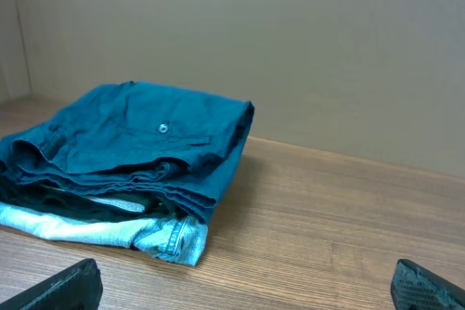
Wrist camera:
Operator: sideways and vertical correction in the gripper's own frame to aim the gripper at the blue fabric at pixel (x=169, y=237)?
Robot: 7.7 cm left; 11.7 cm down
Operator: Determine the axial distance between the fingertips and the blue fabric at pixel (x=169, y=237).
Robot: 16.2 cm
